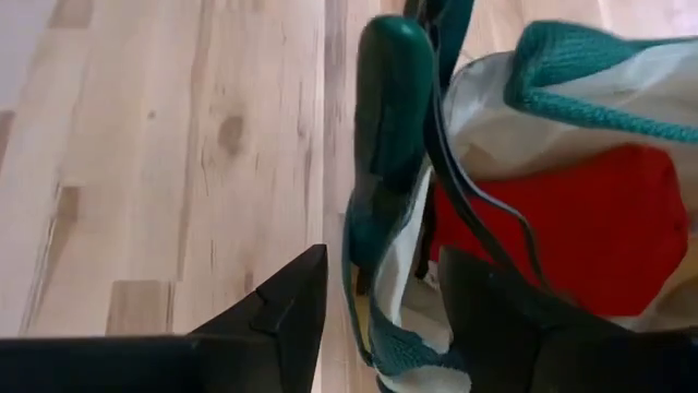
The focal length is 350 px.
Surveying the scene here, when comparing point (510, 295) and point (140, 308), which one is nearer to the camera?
point (510, 295)

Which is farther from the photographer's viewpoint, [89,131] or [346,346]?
[89,131]

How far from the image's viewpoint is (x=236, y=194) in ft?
0.78

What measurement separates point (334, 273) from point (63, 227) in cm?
18.1

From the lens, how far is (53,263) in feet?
0.74

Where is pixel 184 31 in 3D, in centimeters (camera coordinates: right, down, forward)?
(-13.4, -12.8, 27.4)

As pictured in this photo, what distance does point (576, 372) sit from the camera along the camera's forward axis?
51 mm

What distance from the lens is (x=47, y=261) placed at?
22.5 centimetres

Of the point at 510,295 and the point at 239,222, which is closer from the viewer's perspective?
the point at 510,295

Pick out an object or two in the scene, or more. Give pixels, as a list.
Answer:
- green-handled pruner (388, 120)
- red cloth (594, 223)

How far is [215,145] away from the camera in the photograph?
9.77 inches

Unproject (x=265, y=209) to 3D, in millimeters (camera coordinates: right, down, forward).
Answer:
(-60, 9, 236)

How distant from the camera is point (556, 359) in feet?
0.18

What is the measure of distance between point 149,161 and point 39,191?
75 mm

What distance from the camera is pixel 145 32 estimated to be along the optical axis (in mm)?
273

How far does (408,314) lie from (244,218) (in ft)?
0.40

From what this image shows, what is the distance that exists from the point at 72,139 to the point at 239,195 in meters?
0.13

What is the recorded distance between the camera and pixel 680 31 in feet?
0.91
